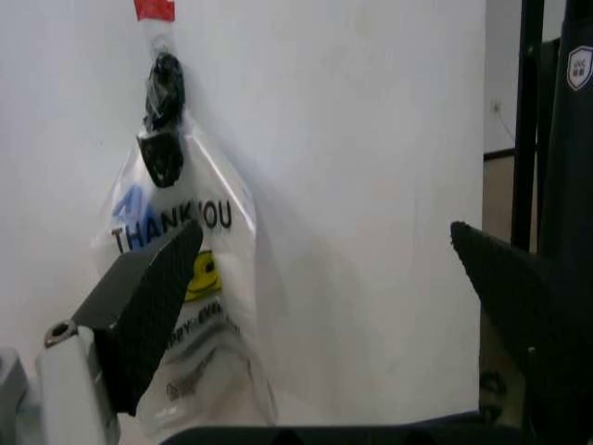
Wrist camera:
[request] Is the point at <391, 227> less than 100 cm from the camera?
[reply] yes
[request] The point at <581, 243>: more than 80 cm from the lens or not?
[reply] no
[request] Not the pixel distance, the real one: how far is the point at <290, 407> from the point at <309, 93> (cm)? Leave out the unit.
[reply] 44.7
